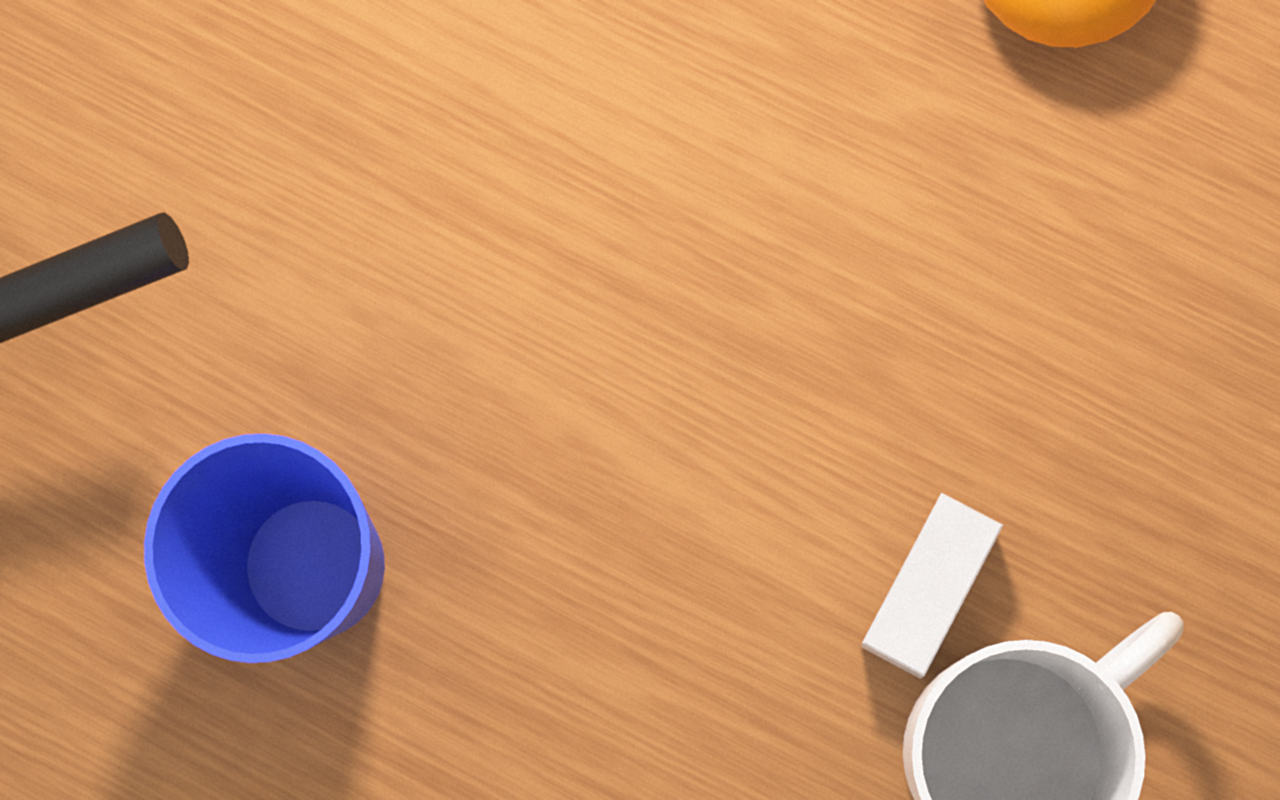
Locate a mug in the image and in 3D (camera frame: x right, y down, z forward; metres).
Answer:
(1034,722), at (0.148, 0.121, 0.957)

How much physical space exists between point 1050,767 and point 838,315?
0.622ft

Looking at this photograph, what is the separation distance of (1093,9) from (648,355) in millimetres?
213

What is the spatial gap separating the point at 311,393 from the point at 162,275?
0.401 feet

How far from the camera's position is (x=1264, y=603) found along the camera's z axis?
96.0 cm

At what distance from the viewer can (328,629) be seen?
2.905 ft

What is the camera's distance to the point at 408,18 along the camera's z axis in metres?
1.015

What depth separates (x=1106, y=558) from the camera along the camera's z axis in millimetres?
967

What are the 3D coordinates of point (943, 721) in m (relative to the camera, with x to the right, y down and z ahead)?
(0.114, 0.121, 0.959)

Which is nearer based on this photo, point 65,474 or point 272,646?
point 272,646

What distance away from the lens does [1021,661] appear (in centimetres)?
96.0

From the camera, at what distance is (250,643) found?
0.916 m

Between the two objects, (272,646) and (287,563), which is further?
(287,563)

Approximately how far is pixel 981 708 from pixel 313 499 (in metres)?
0.268

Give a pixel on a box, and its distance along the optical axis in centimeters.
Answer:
(931, 586), 93.2 centimeters

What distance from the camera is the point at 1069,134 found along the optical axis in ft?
3.245

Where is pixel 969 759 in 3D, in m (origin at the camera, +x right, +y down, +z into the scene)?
(0.124, 0.135, 0.957)

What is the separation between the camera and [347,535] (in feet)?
3.233
